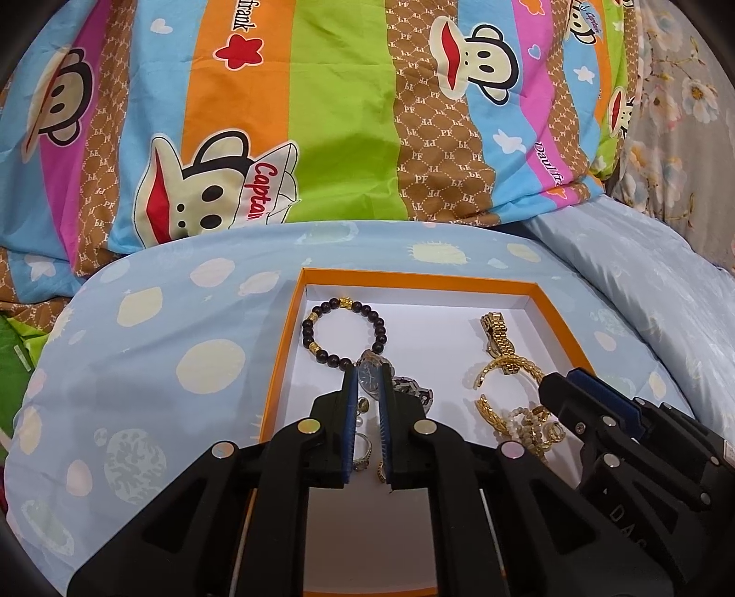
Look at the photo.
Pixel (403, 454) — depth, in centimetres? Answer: Somewhere near 7.1 centimetres.
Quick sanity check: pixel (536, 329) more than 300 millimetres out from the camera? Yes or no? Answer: No.
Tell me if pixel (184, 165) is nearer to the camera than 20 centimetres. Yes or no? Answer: No.
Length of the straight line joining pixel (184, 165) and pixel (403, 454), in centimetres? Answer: My estimate is 34.7 centimetres.
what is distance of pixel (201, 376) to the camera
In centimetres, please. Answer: 15.9 centimetres or so.
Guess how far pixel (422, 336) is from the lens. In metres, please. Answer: It's roughly 0.207 metres from the lens.
